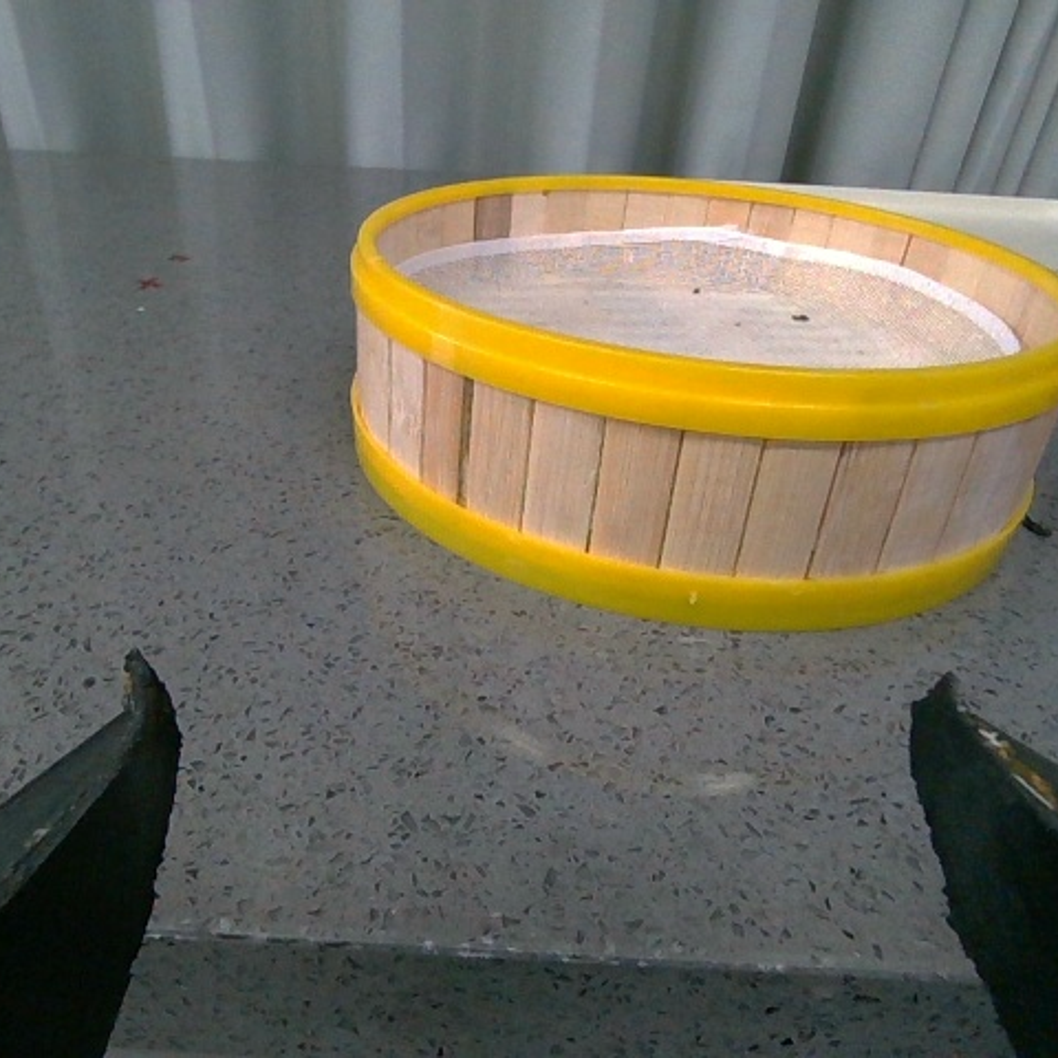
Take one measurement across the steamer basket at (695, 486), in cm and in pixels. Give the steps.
True size ≈ 18.6 cm
Edge pixels: (358, 362), (1045, 443)
Apparent size = √((1045 − 358)² + (443 − 362)²) = 692 px
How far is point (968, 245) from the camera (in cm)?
31.2
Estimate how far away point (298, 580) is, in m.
0.23
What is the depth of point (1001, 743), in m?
0.09
